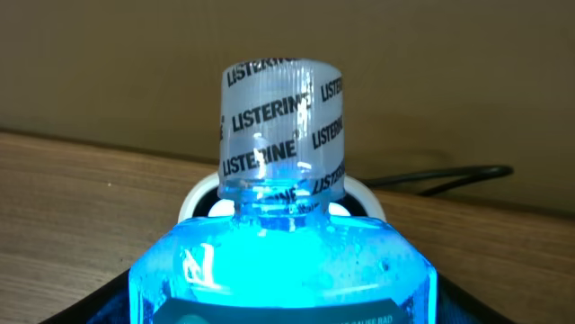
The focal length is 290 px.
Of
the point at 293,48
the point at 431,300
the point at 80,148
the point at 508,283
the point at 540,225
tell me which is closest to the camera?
the point at 431,300

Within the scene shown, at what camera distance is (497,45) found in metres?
0.14

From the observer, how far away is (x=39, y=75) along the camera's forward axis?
223mm

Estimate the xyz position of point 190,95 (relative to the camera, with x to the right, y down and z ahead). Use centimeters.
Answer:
(-6.9, -4.7, 21.1)

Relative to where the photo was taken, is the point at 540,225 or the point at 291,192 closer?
the point at 291,192

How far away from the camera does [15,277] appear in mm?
199

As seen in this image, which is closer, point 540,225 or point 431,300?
point 431,300

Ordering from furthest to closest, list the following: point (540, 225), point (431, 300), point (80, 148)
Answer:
point (80, 148) → point (540, 225) → point (431, 300)

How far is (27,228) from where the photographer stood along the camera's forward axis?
0.22 metres

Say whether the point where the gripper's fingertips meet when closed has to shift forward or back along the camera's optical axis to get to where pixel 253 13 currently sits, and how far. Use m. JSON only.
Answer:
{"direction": "forward", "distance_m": 0.057}

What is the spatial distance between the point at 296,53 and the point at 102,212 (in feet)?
0.62

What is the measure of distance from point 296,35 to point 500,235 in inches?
7.63

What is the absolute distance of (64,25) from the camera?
181 millimetres

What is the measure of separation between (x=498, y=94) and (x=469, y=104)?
0.01 metres

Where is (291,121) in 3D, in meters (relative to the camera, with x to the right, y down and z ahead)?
(0.002, -0.010, 0.072)

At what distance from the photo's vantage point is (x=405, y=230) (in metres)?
0.21

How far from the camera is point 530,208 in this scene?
22.5 centimetres

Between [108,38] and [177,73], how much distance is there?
45mm

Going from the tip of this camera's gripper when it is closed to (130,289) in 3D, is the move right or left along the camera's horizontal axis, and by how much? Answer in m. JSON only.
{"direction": "left", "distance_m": 0.037}

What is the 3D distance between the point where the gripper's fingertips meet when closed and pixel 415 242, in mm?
142

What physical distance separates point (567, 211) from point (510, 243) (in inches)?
2.54

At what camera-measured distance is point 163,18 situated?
0.16 metres

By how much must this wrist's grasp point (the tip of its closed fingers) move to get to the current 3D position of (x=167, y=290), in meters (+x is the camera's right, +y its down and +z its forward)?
(-0.025, -0.007, -0.032)

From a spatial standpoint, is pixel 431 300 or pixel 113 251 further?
pixel 113 251

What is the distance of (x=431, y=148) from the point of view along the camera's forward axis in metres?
0.20

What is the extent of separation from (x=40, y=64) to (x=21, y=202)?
11.2cm

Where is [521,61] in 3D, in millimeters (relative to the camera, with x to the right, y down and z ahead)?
(118, -49, 143)
